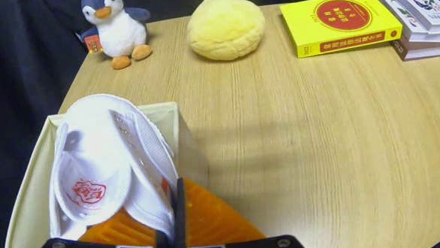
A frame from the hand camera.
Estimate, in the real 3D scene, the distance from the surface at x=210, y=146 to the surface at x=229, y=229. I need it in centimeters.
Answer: 31.6 centimeters
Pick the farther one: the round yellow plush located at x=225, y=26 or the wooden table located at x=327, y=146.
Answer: the round yellow plush
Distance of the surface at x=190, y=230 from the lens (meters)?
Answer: 0.099 meters
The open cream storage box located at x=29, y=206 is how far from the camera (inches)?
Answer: 7.8 inches
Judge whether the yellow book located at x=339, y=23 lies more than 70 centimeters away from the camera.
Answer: no
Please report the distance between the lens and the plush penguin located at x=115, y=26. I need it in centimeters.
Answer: 48.9 centimeters
